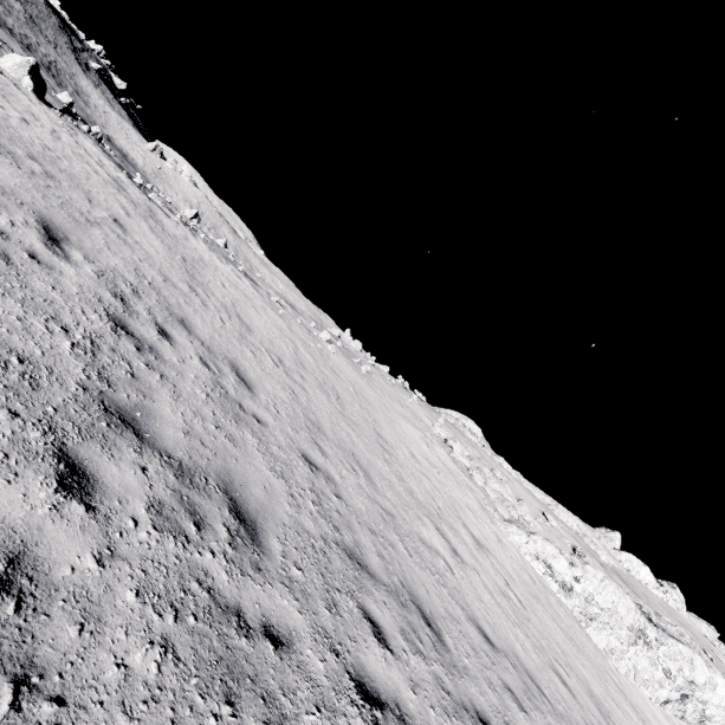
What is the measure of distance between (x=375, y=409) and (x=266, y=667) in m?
13.6

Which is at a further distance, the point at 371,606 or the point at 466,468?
the point at 466,468

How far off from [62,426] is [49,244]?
4.15 m

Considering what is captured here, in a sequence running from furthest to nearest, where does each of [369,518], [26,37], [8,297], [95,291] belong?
[26,37]
[369,518]
[95,291]
[8,297]

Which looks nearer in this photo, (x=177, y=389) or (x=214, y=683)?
(x=214, y=683)

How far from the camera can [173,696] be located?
2.46 m

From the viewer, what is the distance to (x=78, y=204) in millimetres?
8533

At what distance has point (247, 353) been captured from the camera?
9910 millimetres

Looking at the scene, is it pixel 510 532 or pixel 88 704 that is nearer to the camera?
pixel 88 704

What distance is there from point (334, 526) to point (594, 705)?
10350 mm

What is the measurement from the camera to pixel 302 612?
4.12 meters

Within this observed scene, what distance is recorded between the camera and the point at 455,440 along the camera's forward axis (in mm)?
22104

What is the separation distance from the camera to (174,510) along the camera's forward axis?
3764 mm

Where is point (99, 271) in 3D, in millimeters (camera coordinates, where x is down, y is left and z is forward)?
(-1599, 4618, 6656)

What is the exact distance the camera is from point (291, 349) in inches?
553

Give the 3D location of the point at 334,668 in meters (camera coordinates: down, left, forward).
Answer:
(3.15, 0.29, 3.85)

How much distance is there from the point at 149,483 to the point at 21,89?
18993 mm

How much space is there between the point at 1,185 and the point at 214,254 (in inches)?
457

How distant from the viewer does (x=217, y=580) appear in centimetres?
352

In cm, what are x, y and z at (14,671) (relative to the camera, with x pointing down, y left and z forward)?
(160, 181, 194)

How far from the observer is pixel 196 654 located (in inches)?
111

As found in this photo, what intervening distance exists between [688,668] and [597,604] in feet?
12.5

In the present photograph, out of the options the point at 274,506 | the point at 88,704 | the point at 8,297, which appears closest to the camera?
the point at 88,704
